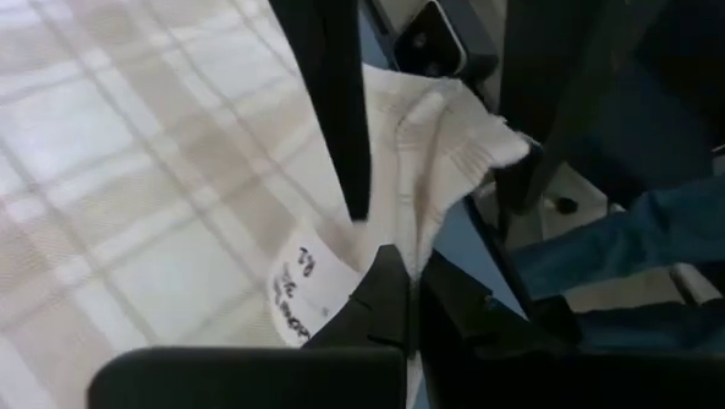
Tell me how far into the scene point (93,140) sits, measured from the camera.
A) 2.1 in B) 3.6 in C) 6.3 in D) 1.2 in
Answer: C) 6.3 in
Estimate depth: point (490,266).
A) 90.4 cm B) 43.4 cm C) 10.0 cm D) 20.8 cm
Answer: D) 20.8 cm
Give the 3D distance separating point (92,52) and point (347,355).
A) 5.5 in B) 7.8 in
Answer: B) 7.8 in
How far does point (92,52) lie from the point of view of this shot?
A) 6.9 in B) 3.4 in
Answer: A) 6.9 in
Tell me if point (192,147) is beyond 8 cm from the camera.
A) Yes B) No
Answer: A) Yes
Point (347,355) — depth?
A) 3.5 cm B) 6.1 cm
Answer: A) 3.5 cm
